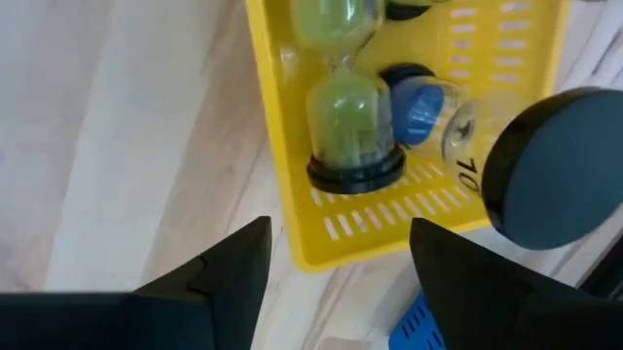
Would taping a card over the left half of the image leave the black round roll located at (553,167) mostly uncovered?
Yes.

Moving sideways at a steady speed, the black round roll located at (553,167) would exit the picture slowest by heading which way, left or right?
Left.

